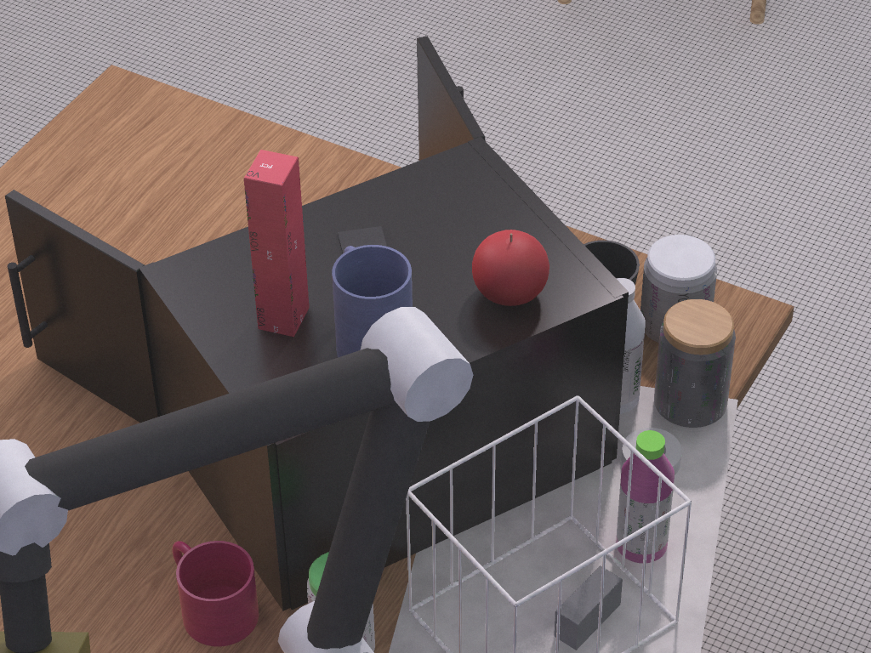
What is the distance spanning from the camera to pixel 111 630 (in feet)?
7.49

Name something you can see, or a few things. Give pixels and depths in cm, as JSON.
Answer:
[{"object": "jar", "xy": [694, 363], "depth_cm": 240.1}]

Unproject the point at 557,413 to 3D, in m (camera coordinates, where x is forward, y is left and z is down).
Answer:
(2.329, -0.133, 0.095)

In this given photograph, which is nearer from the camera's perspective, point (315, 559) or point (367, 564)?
point (367, 564)

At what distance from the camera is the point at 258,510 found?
7.331 ft

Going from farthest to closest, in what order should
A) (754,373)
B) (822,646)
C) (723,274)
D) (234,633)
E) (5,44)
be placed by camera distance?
(5,44), (723,274), (822,646), (754,373), (234,633)

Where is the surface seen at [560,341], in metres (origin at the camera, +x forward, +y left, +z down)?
(2.251, -0.131, 0.016)

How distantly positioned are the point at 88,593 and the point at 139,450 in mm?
520

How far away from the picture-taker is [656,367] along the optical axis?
8.380 feet

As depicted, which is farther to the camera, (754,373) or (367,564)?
(754,373)

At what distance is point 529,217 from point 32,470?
71.8cm

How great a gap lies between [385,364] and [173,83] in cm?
231.6

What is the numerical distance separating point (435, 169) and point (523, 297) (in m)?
0.26

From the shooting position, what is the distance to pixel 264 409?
6.053 feet

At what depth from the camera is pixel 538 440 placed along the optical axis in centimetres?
234.1

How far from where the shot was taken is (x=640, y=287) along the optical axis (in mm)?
2654

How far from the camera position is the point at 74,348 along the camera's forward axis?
2493 millimetres

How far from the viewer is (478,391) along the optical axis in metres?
2.23
